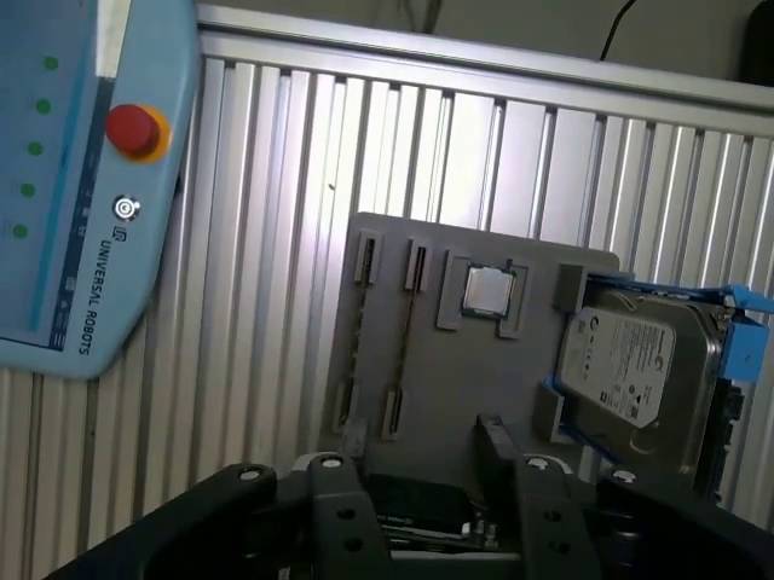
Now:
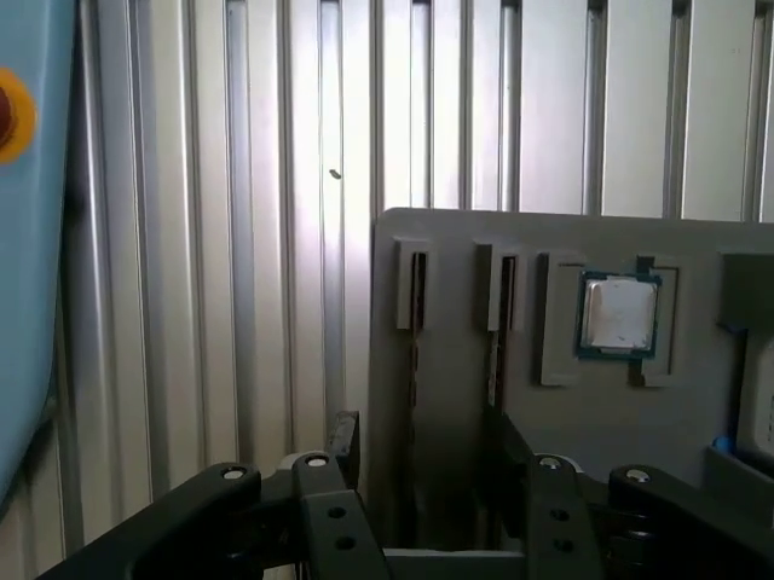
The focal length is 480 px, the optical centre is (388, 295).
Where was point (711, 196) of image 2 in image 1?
[560, 228]
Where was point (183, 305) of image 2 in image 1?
[230, 253]
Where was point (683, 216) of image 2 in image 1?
[540, 239]
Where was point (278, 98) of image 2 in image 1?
[302, 138]
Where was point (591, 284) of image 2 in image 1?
[473, 270]
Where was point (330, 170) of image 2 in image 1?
[329, 184]
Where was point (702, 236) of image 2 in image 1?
[548, 251]
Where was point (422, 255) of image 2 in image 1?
[372, 240]
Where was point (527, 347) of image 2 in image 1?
[433, 304]
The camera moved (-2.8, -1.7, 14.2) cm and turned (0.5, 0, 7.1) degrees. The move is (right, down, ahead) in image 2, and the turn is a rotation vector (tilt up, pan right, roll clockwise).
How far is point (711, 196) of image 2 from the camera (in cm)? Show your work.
Match in image 1: (560, 228)
Lens distortion: small
Corrected for the turn = (560, 228) rotated by (-0.5, 0, -7.1) degrees = (550, 212)
Disparity in x = 550 - 711 = -161 px
Pixels from centre = 550 - 388 = 162 px
Depth = (focal length × move right - pixels from centre × move ahead) / disparity = (480 × (-2.8) - 162 × 14.2) / (-161) = (-1344 - 2300.4) / (-161) = -3644.4 / (-161) = 22.6 cm
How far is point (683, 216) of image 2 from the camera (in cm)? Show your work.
Match in image 1: (540, 239)
Lens distortion: small
Corrected for the turn = (540, 239) rotated by (-0.5, 0, -7.1) degrees = (532, 225)
Disparity in x = 532 - 683 = -151 px
Pixels from centre = 532 - 388 = 144 px
Depth = (focal length × move right - pixels from centre × move ahead) / disparity = (480 × (-2.8) - 144 × 14.2) / (-151) = (-1344 - 2044.8) / (-151) = -3388.8 / (-151) = 22.4 cm
